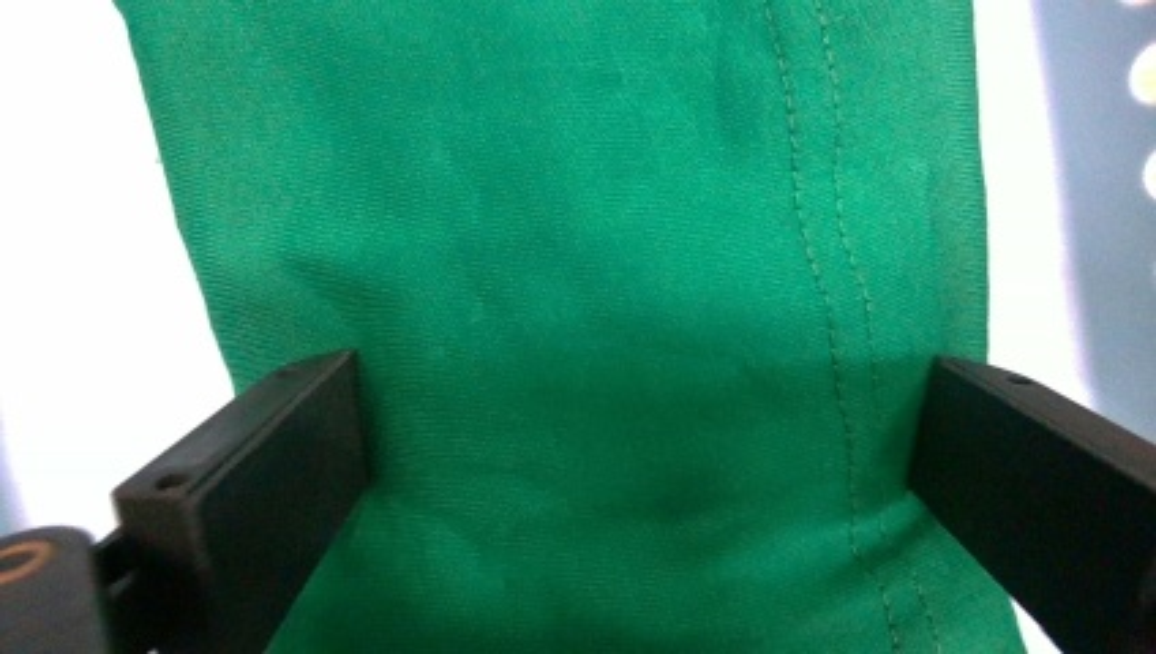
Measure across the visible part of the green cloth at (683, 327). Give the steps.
Actual size ≈ 11.0 cm
Edge pixels: (214, 327), (985, 327)
Size in pixels = 985 - 214 = 771 px
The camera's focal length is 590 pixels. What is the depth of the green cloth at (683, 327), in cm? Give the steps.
Distance from the camera = focal length · actual size / size in pixels = 590 · 11.0 / 771 = 8.4 cm
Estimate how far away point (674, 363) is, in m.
0.083
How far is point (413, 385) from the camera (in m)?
0.083
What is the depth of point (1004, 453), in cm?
7.2
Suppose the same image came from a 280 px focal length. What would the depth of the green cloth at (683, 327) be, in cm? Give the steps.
Distance from the camera = focal length · actual size / size in pixels = 280 · 11.0 / 771 = 4.0 cm
